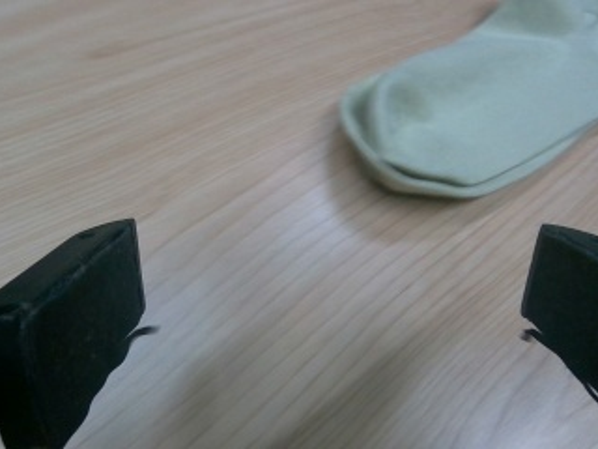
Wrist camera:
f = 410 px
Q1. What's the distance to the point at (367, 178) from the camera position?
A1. 16.2cm.

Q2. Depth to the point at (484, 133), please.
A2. 18.0cm.

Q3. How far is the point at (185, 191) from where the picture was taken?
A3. 15.3cm.

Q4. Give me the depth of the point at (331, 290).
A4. 13.6cm.

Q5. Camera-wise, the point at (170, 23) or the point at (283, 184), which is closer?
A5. The point at (283, 184).

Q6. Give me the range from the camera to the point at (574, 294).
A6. 7.9cm.

